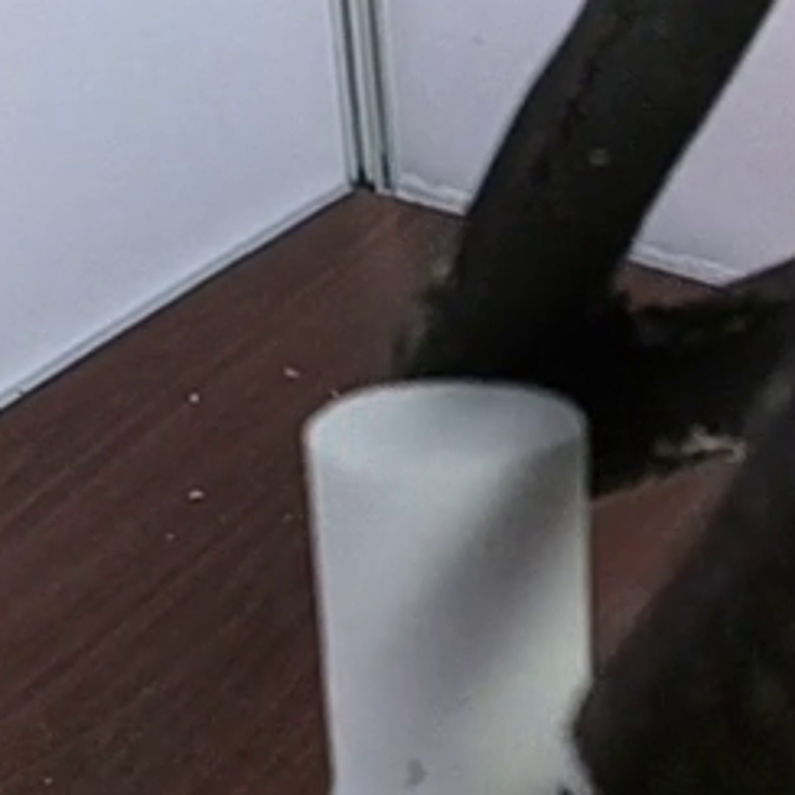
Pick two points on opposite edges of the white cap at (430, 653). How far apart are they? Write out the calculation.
Actual size ≈ 1.5 cm
Opposite edges: (324, 659), (590, 646)
Size in the image = √((590 − 324)² + (659 − 646)²) = 266 px
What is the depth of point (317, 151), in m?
0.853
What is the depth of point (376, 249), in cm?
76.6
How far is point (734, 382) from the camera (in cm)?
7.7
